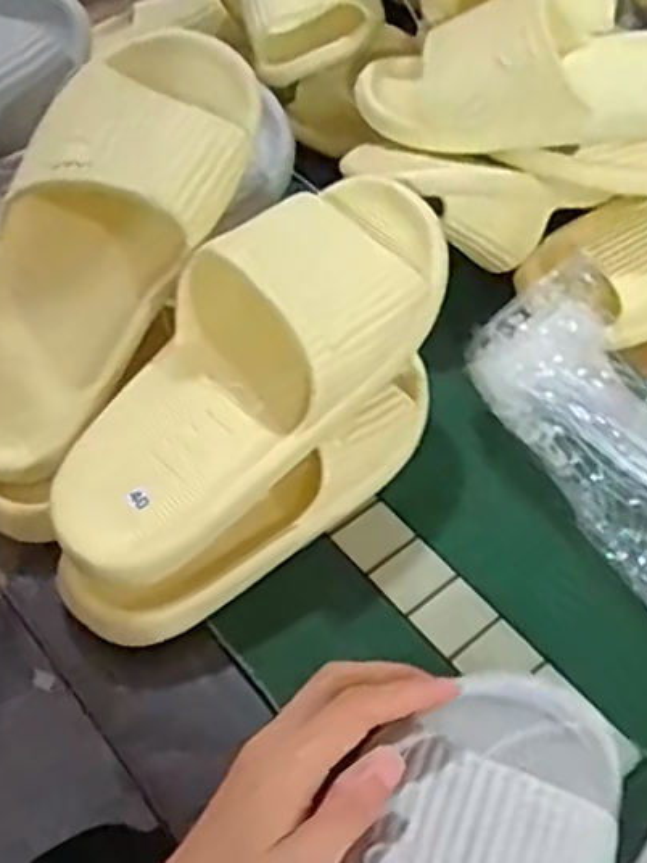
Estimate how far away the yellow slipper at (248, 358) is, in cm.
44.8
